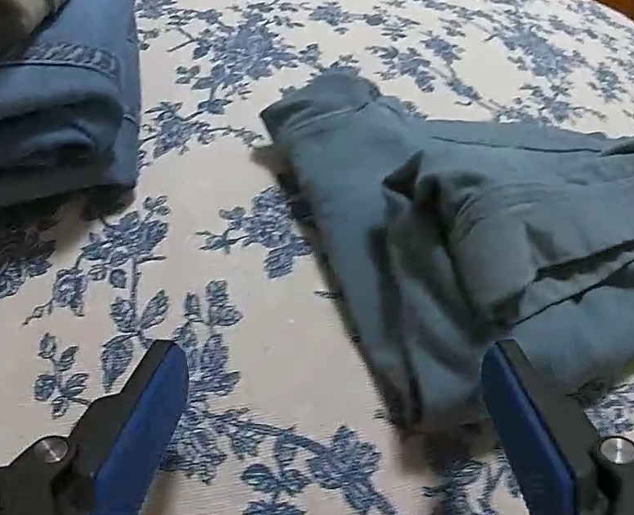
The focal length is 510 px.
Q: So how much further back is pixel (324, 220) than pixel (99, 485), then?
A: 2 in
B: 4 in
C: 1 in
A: B: 4 in
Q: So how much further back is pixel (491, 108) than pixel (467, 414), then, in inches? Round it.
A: 5 in.
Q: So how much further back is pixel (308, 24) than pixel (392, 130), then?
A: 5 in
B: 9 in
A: A: 5 in
